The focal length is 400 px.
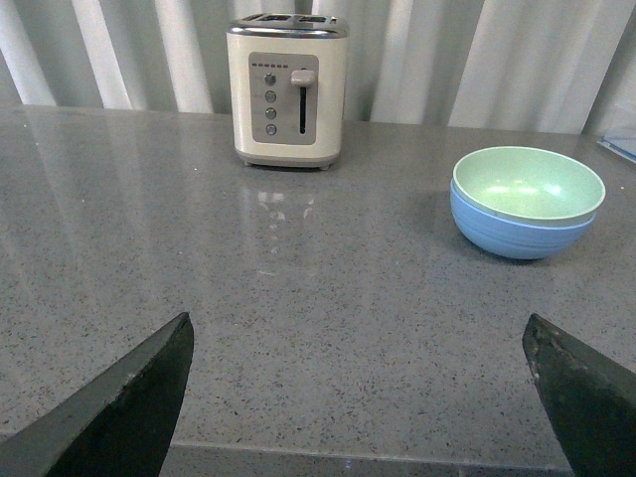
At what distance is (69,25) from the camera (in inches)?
28.90

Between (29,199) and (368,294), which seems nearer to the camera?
(368,294)

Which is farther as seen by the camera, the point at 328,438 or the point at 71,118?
the point at 71,118

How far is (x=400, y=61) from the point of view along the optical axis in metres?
0.727

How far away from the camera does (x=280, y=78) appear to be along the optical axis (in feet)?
1.573

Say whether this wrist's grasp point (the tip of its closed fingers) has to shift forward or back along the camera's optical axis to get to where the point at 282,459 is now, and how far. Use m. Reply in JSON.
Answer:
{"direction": "forward", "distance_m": 0.120}

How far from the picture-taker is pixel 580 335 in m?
0.310

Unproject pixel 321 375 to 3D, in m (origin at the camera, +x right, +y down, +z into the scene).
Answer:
(0.003, 0.089, 0.269)

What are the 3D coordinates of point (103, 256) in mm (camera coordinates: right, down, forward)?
(-203, 12, 375)

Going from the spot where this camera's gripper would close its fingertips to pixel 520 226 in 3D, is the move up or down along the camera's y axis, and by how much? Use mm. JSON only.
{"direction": "up", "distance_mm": 37}

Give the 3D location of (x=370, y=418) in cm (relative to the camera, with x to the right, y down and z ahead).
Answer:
(3.2, 10.7, 24.3)

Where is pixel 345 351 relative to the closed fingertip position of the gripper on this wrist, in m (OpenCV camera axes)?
(0.011, 0.056, 0.185)

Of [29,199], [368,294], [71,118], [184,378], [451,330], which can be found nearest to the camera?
[184,378]

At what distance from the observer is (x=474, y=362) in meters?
0.283

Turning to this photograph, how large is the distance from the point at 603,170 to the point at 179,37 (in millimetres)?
761

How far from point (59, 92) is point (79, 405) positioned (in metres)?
0.952

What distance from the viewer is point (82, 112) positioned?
778 mm

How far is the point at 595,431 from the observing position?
78mm

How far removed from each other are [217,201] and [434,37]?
20.16 inches

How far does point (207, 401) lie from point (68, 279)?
18.9cm

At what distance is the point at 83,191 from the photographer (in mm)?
490

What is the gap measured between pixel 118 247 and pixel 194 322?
141mm

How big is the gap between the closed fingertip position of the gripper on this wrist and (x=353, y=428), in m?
0.162

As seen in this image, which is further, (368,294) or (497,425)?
(368,294)

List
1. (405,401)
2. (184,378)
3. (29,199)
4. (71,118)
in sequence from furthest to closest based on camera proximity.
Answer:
(71,118) → (29,199) → (405,401) → (184,378)

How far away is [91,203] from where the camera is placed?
46.5 centimetres

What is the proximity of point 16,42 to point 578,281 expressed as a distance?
0.978 m
